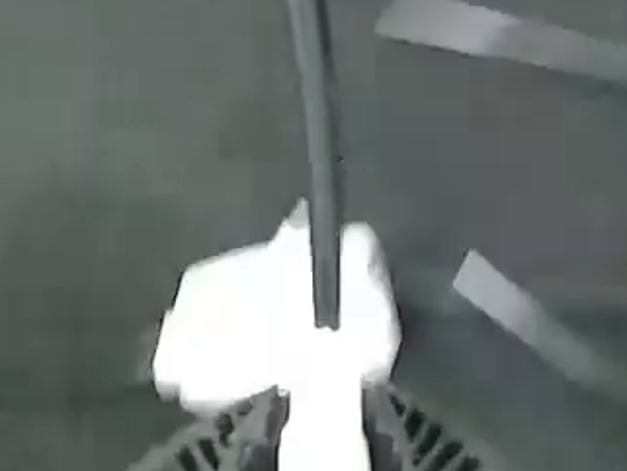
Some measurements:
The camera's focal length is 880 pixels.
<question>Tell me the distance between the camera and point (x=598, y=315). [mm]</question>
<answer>Around 205 millimetres.</answer>
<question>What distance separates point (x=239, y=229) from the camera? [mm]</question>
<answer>232 millimetres.</answer>
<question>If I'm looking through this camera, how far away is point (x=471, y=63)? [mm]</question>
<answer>Close to 233 millimetres.</answer>
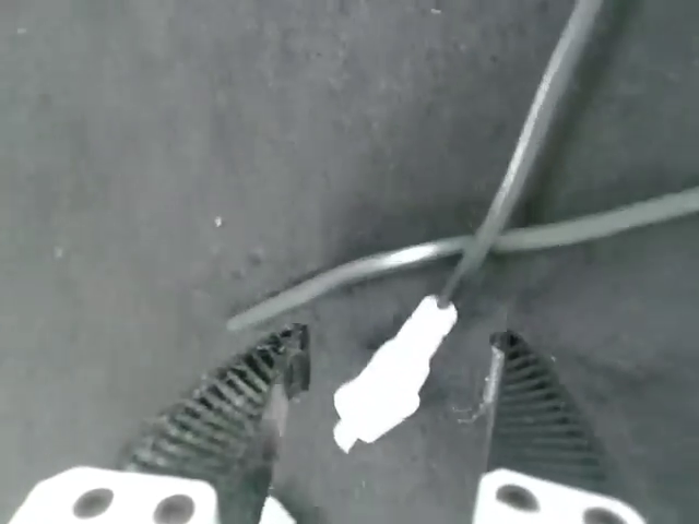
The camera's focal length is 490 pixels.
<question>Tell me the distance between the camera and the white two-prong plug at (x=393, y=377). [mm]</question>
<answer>Around 130 millimetres.</answer>
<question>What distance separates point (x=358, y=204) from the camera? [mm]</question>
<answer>131 millimetres.</answer>
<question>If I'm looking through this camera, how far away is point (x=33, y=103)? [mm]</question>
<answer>Close to 134 millimetres.</answer>
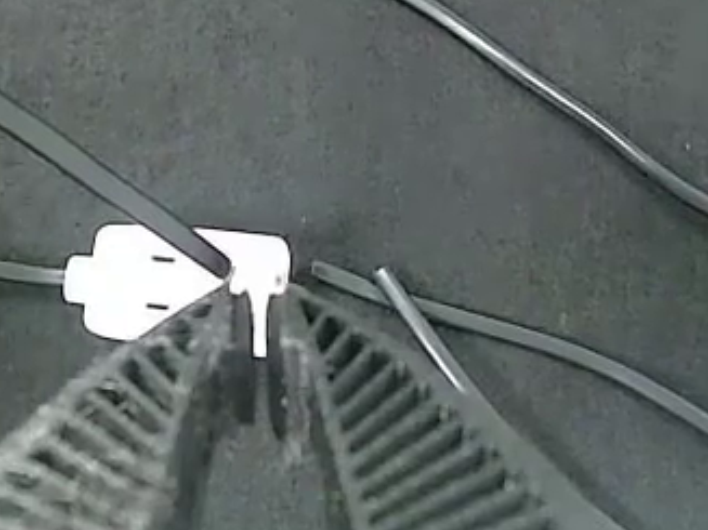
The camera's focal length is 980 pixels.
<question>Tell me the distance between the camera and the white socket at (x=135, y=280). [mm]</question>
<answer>Around 243 millimetres.</answer>
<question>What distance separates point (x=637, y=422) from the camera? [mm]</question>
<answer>261 millimetres.</answer>
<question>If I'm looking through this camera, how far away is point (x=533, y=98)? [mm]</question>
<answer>Close to 272 millimetres.</answer>
